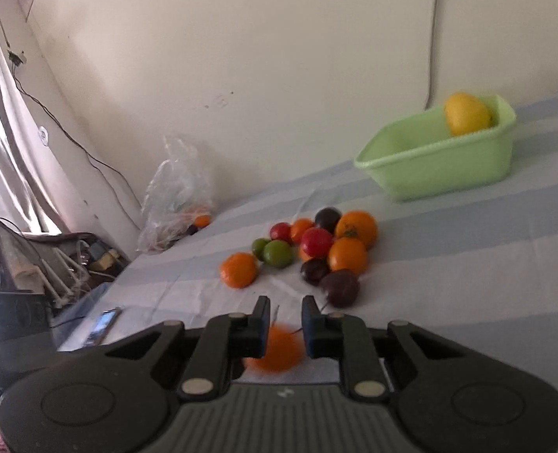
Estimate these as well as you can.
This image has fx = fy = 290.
**Using depth, how far is the spot at x=469, y=247 from the spot at x=95, y=93, in cm?**
approx. 96.3 centimetres

**Is the spot at x=347, y=120 nearer the camera than the spot at x=360, y=269 is? (Y/N)**
N

**How far from the spot at x=347, y=120 is the spot at x=73, y=152, in cm?**
approx. 86.6 centimetres

**Distance of the spot at x=73, y=152 from the lens, in cm?**
approx. 77.8 centimetres

**From where the camera stands, is the spot at x=469, y=247 or the spot at x=383, y=84 closer?**
the spot at x=469, y=247

**What's the range from the camera to the spot at x=95, y=93, in cm?**
approx. 69.0 centimetres

**If I drew a straight line from the spot at x=383, y=84 to the spot at x=255, y=187, how long would it be, in cm?**
approx. 36.8 centimetres

**Compute the depth of the spot at x=255, y=187 in camera coordinates. Measure in cm.**
approx. 66.6 centimetres

